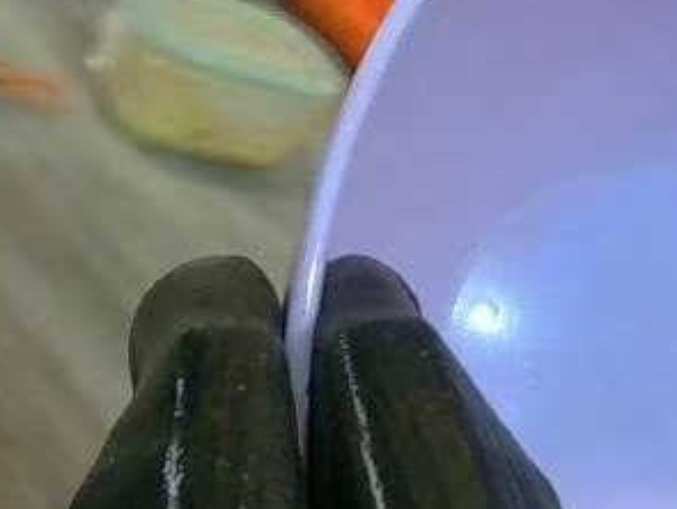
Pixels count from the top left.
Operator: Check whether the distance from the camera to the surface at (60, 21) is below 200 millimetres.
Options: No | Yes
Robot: No
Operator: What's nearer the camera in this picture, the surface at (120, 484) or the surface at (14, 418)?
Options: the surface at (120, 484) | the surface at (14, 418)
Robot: the surface at (120, 484)
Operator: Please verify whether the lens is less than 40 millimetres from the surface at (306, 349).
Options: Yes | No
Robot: No
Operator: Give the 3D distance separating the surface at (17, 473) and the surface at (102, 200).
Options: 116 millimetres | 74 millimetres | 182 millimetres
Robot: 116 millimetres
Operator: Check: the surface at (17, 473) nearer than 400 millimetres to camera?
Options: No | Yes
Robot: Yes
